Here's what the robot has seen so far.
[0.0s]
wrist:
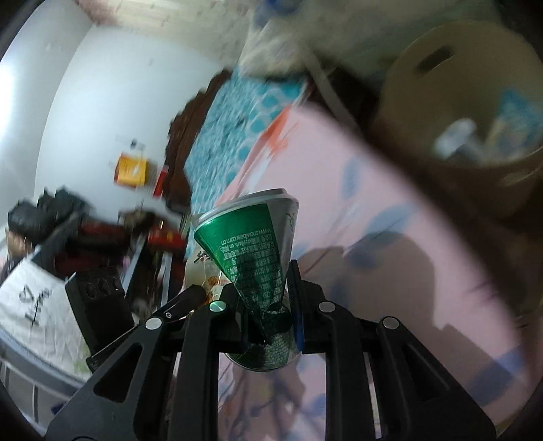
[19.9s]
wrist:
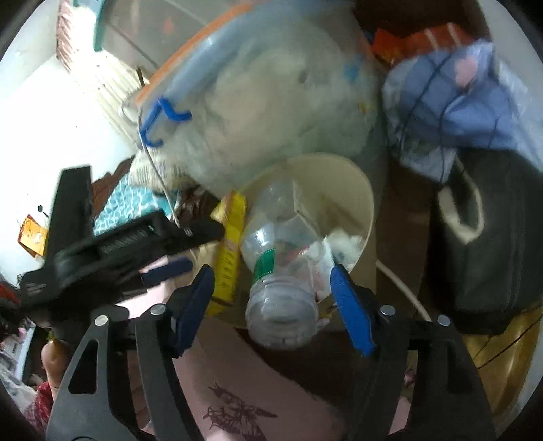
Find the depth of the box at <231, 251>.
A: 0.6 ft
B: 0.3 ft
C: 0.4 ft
A
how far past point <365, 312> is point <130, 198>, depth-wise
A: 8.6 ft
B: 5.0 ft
B
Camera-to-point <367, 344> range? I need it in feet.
0.2 ft
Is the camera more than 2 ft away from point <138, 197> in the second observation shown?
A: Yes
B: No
A
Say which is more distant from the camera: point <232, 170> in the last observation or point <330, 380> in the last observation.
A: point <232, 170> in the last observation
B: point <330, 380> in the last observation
A
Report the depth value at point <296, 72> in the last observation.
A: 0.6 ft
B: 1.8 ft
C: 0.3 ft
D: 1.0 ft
A
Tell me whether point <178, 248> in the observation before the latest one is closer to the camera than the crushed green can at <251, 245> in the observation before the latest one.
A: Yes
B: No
B
